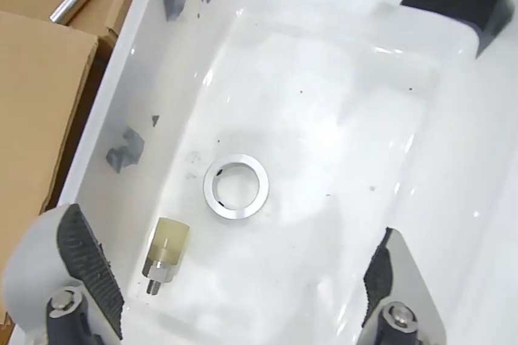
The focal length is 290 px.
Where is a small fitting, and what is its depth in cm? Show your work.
Position in the image: (166, 247)
Endpoints: (152, 294), (175, 220)
Span in pixels = sqrt((175 - 152)**2 + (294 - 220)**2) = 77 px
Real span ~ 5.9 cm
Distance = focal length * real span / span in pixels = 290 * 5.9 / 77 = 22.2 cm
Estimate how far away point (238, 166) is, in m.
0.232
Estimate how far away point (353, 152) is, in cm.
21.9
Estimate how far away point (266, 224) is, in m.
0.227
